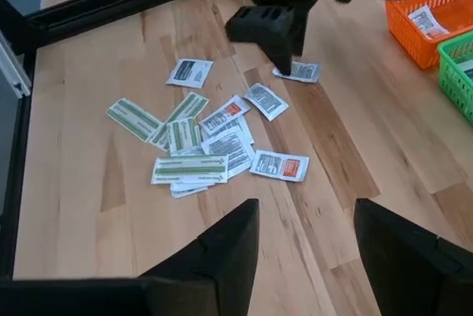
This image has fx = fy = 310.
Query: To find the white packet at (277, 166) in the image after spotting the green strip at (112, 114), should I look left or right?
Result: right
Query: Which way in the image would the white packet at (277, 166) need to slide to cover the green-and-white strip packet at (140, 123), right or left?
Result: left
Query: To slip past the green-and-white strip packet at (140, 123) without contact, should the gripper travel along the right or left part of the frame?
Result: right
